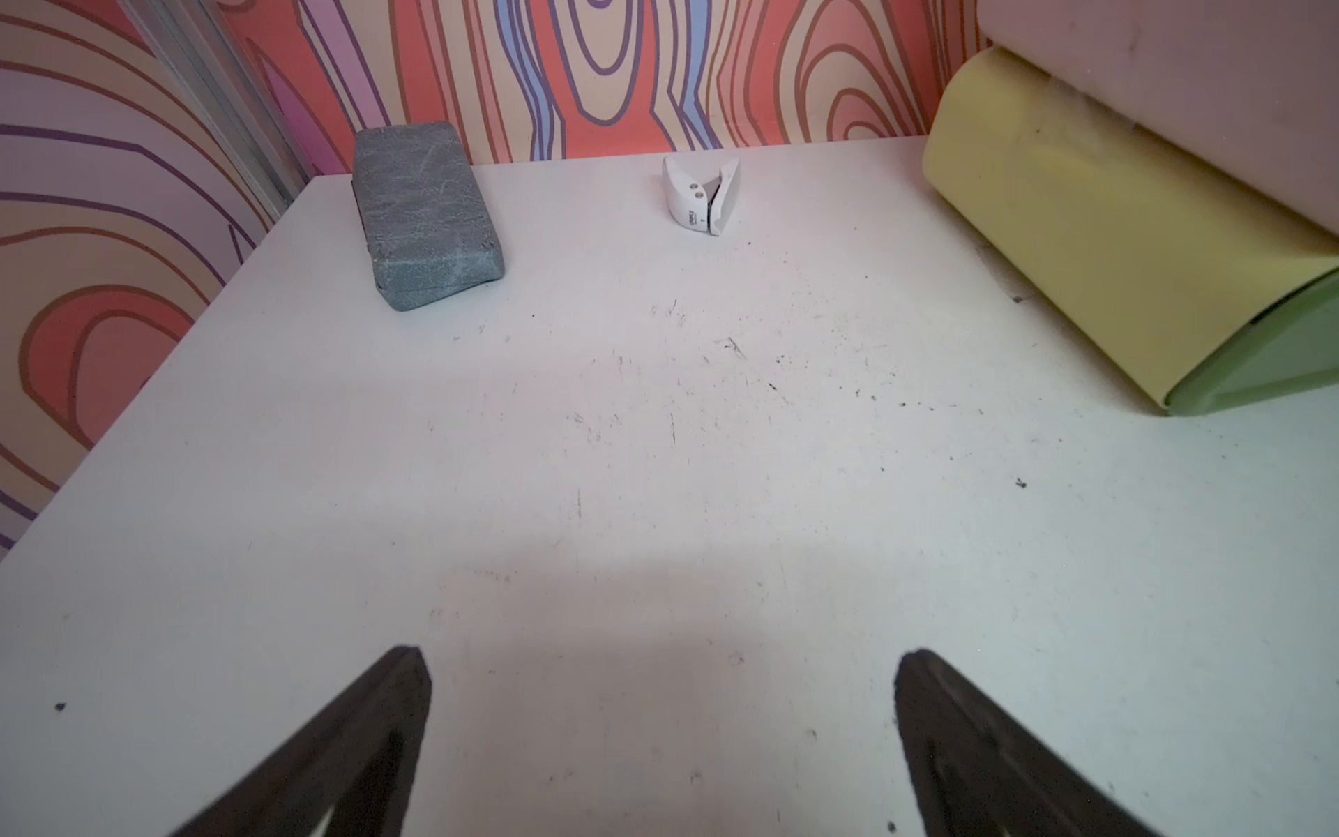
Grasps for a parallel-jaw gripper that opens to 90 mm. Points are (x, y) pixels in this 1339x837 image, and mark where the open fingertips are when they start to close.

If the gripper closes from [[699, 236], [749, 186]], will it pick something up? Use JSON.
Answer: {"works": true}

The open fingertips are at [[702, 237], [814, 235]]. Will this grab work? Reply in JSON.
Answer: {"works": false, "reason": "slips"}

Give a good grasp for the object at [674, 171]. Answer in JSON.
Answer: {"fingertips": [[649, 209], [752, 207]]}

